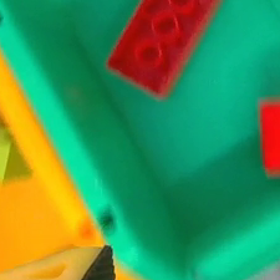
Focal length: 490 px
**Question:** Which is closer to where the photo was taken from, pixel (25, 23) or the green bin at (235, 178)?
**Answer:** Pixel (25, 23).

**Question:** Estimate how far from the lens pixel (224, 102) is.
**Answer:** 9.9in.

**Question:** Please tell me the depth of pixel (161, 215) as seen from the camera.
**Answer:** 9.2in.

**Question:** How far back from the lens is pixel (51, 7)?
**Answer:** 9.9in.

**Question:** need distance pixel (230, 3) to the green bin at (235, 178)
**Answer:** 3.6in.

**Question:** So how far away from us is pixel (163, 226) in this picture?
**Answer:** 8.9in.

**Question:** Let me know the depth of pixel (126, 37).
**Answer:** 9.5in.

